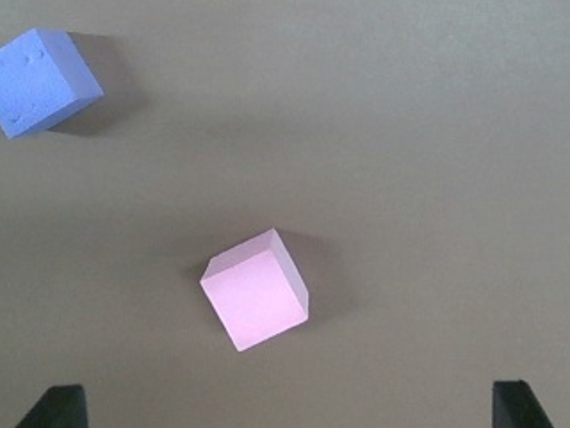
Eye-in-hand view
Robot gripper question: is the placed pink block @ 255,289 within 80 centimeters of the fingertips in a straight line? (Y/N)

Y

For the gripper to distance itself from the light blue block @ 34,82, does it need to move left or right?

right

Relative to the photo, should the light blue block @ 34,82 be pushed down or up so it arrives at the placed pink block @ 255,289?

down

